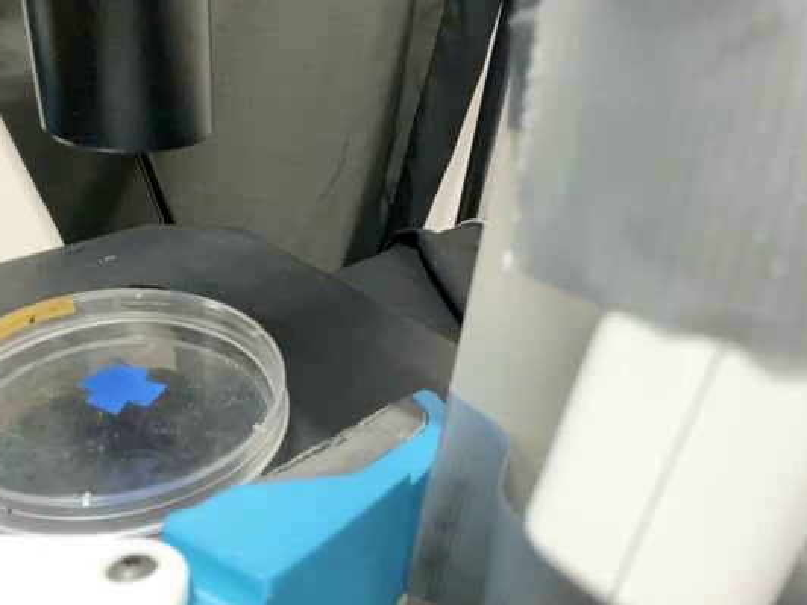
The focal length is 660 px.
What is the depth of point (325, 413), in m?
0.212
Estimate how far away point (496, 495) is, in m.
0.106
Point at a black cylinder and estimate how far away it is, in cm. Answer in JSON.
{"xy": [119, 55], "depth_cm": 16.0}
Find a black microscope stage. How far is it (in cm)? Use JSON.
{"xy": [349, 328], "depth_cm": 25.5}
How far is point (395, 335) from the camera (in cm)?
25.3
